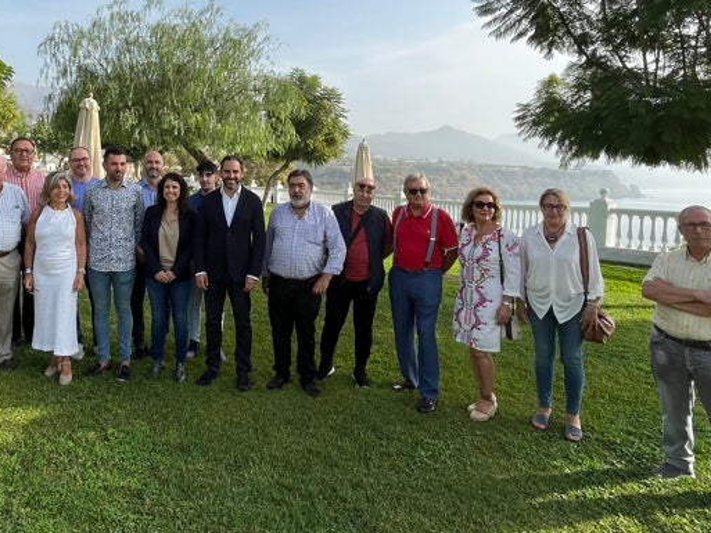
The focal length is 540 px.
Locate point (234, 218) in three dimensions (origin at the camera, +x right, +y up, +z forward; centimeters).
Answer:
(-92, 37, 409)

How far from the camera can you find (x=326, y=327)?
458 cm

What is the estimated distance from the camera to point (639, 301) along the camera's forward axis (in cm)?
847

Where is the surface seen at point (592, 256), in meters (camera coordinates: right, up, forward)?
(1.49, 0.06, 3.53)

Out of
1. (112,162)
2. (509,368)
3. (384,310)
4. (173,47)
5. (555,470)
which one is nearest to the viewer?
(555,470)

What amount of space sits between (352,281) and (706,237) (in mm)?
2342

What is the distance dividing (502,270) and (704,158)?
5952mm

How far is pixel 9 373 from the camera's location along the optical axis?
13.9 ft

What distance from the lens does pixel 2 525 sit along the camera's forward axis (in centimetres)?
245

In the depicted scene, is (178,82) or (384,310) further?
(178,82)

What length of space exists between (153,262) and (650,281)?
134 inches

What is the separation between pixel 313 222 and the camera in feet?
13.5

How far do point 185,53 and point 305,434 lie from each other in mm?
16059

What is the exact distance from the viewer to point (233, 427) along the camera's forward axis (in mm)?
3624

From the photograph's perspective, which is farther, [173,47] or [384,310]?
[173,47]

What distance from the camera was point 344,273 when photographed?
433 centimetres

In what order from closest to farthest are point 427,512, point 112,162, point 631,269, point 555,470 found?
point 427,512 → point 555,470 → point 112,162 → point 631,269

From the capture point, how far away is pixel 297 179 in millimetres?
4064

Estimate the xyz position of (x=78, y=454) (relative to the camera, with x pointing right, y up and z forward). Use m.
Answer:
(-1.63, -1.11, 3.11)

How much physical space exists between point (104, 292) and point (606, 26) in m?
7.75

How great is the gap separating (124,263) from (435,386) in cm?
258

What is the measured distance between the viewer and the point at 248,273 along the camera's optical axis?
415 cm

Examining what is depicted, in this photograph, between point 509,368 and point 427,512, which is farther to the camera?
point 509,368
